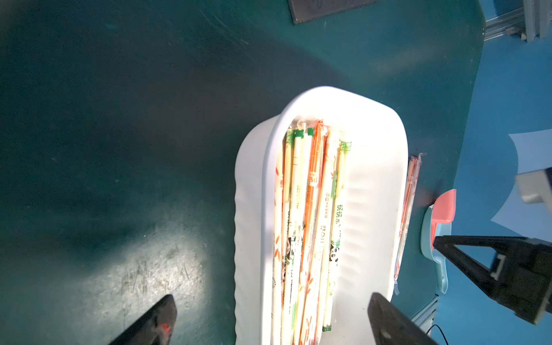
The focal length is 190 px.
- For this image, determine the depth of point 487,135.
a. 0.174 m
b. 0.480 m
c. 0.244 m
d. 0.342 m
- b.
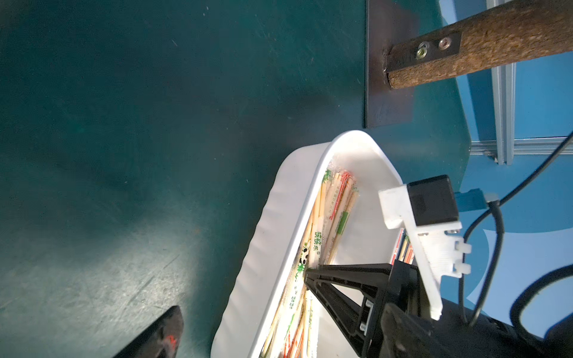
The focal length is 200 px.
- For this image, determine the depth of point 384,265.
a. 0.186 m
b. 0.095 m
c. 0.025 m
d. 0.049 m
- a.
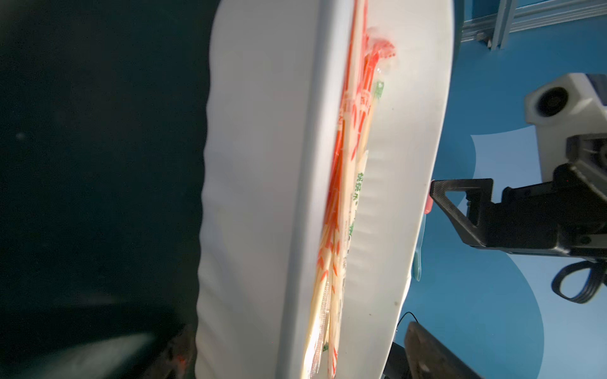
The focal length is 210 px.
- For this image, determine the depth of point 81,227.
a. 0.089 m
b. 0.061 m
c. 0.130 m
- b.
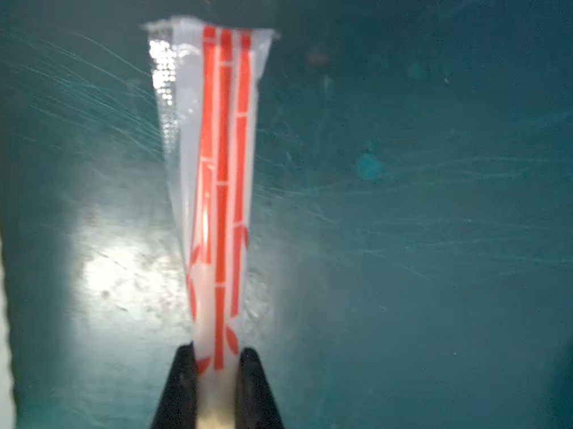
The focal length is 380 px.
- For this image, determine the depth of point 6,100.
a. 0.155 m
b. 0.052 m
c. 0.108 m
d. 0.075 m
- a.
